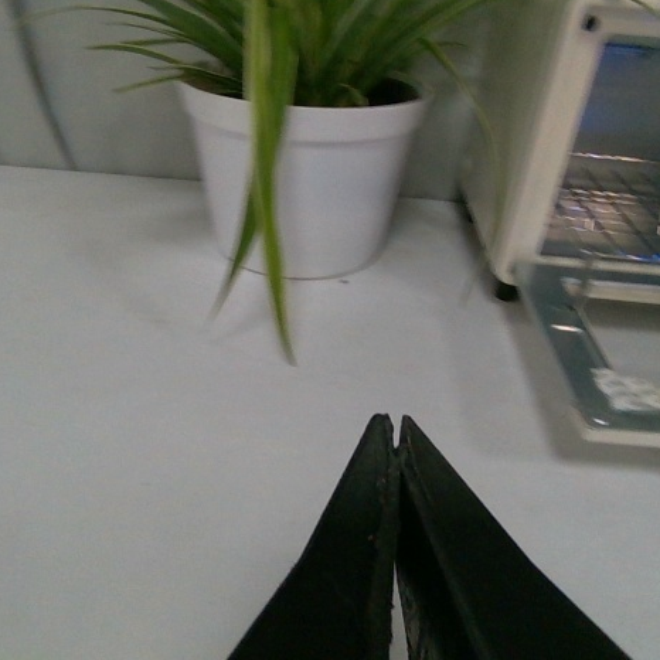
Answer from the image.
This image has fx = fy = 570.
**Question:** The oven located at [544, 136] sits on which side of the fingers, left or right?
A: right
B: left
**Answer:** A

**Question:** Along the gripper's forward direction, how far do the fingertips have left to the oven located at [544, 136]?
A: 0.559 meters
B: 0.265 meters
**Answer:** B

